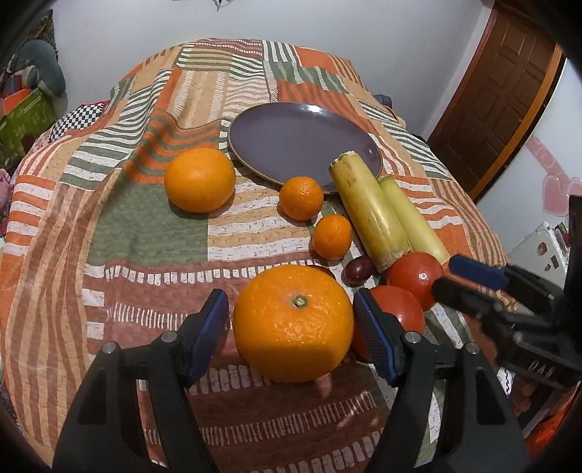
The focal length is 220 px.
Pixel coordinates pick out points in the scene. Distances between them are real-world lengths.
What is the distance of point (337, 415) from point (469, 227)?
0.284 meters

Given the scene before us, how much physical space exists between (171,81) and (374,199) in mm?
367

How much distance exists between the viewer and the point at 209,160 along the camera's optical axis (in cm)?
17.0

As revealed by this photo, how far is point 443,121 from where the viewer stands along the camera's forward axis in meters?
1.573

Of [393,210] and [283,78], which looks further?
[283,78]

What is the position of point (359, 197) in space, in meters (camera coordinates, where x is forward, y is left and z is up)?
(0.176, -0.055, 0.031)

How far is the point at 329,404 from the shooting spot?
0.099m

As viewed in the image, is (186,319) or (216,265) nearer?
(186,319)

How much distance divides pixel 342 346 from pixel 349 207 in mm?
119

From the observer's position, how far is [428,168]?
303 millimetres

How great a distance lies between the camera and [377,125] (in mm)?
363

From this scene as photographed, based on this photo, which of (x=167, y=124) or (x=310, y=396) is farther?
(x=167, y=124)

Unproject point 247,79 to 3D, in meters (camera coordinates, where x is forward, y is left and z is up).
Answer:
(0.364, 0.090, 0.310)

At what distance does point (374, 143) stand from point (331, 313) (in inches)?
10.32

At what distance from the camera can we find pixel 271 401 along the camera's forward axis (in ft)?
0.323

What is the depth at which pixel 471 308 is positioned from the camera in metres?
0.093

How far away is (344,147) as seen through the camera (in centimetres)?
27.6

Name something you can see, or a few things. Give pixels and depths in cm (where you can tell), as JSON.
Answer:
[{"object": "large orange", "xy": [293, 323], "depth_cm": 9.1}, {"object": "brown door", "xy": [502, 98]}]
